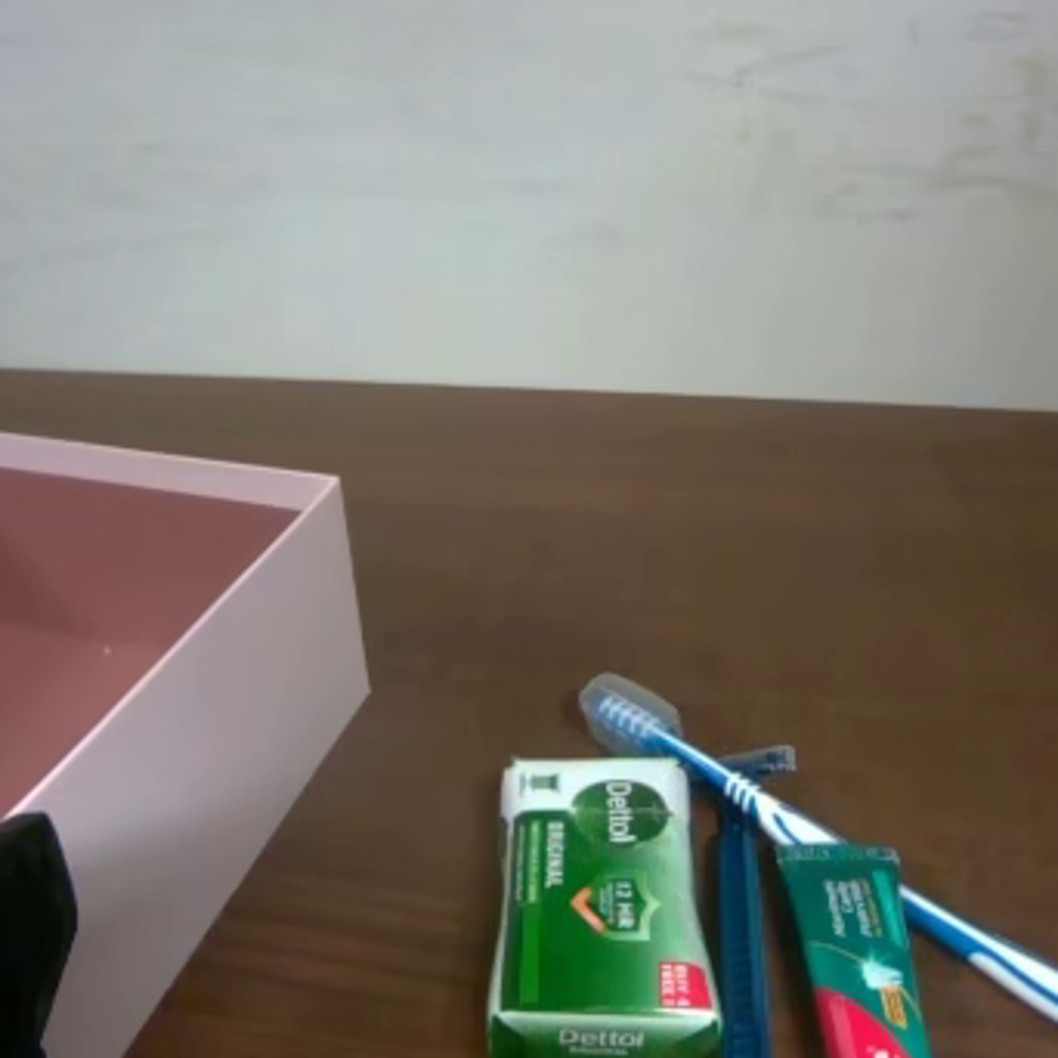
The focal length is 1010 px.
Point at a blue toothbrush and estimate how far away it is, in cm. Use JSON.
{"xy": [632, 719], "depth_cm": 33.4}
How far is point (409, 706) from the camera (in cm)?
37.4
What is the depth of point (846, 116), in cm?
53.9
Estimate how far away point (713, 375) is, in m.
0.620
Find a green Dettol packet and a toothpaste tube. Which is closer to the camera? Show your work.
Green Dettol packet: at (604, 994), depth ≈ 23.6 cm
Toothpaste tube: at (839, 877), depth ≈ 28.0 cm
Comparison: 23.6 < 28.0
Closer: green Dettol packet
